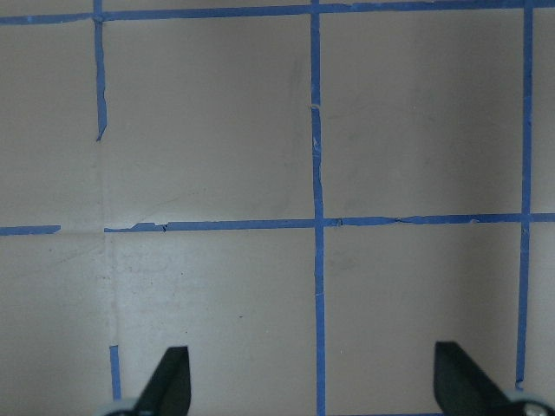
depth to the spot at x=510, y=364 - 47.9cm
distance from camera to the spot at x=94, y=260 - 47.2cm
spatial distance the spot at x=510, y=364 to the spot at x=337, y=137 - 34.3cm
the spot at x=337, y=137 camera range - 45.9cm
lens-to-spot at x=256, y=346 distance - 47.9cm
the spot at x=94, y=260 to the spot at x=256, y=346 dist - 21.6cm
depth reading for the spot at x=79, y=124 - 45.9cm
